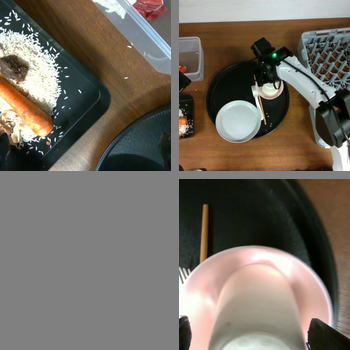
Between the white fork at (181, 275) and the point at (188, 303), the one lying at greater depth is the white fork at (181, 275).
The range from the camera to the point at (348, 190) is 0.164 metres.
Looking through the camera, the point at (307, 183) is about 0.160 metres away.
